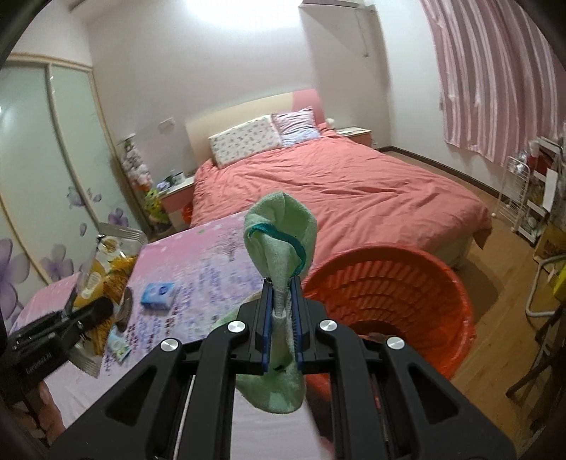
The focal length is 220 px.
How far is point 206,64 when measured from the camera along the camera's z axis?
5.609 ft

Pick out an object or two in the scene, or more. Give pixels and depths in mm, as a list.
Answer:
- green sock (283, 248): 123 mm

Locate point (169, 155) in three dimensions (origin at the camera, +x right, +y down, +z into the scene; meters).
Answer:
(-1.254, -0.822, 2.072)

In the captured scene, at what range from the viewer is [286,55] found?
74.05 inches

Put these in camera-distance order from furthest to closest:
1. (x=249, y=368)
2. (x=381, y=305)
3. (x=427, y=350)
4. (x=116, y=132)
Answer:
(x=116, y=132), (x=381, y=305), (x=427, y=350), (x=249, y=368)

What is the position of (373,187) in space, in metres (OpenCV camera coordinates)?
(0.475, -0.229, 1.066)

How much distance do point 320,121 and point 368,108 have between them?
834 millimetres

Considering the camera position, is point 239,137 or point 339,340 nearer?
point 339,340

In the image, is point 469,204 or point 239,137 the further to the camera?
point 239,137

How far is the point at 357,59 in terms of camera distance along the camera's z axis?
6.760ft

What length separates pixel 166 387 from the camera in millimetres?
46

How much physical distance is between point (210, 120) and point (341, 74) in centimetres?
168.6

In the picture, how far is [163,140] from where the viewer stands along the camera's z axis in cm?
197.4

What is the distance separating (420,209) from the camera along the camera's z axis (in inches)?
31.89

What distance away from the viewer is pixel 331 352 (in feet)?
0.225

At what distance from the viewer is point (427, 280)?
31.1cm

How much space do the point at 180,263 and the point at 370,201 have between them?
846 millimetres

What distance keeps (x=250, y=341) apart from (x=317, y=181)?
4.174 feet
